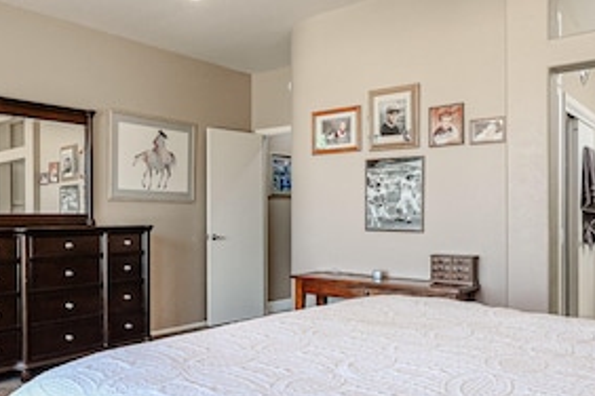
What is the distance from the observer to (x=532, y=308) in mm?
3591

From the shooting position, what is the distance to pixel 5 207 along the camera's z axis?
3.70m

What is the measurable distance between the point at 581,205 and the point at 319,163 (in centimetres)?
184

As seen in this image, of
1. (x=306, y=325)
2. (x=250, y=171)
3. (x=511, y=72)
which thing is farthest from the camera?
(x=250, y=171)

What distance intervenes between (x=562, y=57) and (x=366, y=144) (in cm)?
131

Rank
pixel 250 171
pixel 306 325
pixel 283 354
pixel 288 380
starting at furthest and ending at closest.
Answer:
pixel 250 171, pixel 306 325, pixel 283 354, pixel 288 380

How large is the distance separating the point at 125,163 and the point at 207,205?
3.22 feet

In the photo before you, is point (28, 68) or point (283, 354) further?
point (28, 68)

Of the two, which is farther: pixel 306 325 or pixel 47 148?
pixel 47 148

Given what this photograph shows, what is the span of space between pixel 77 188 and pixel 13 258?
96 cm

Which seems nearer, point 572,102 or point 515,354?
point 515,354

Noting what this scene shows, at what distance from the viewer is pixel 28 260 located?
340 cm

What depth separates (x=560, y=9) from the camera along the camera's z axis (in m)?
3.84

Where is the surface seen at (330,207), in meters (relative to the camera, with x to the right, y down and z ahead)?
(0.20, 0.08, 4.48)

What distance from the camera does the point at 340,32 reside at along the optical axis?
4.43 meters

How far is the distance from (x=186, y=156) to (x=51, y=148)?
1.39 metres

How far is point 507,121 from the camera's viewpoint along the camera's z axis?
373 centimetres

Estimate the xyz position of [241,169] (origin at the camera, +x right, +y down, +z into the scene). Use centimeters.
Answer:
(-60, -28, 557)

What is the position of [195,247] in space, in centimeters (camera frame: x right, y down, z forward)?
(-100, 47, 524)

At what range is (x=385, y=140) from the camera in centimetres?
421

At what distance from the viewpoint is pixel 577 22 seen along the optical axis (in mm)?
4057

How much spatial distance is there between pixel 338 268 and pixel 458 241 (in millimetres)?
911

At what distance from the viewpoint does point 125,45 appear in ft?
15.2
